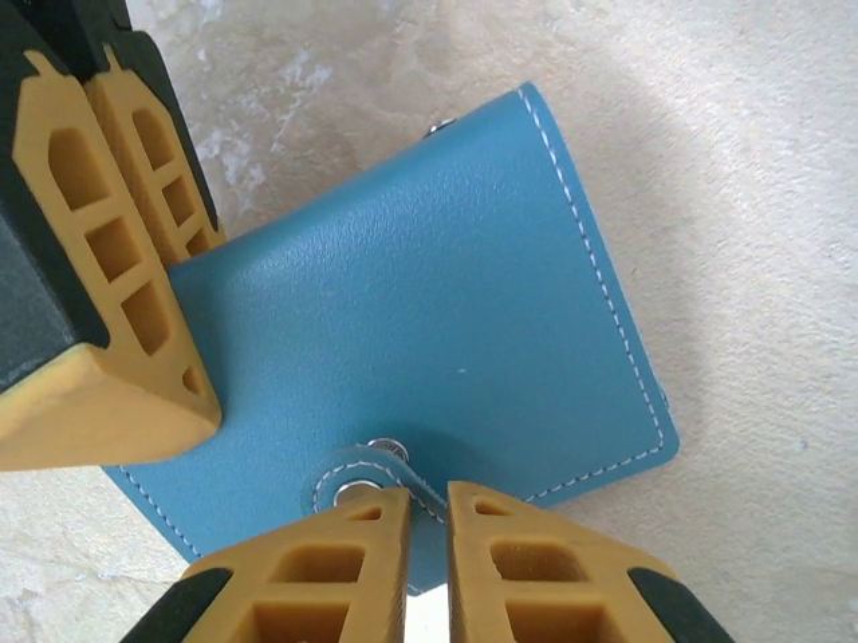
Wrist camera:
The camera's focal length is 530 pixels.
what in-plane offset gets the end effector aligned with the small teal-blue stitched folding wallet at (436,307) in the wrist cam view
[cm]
right by 0.1 / up by 3.4
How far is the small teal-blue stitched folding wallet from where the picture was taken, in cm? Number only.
8.9
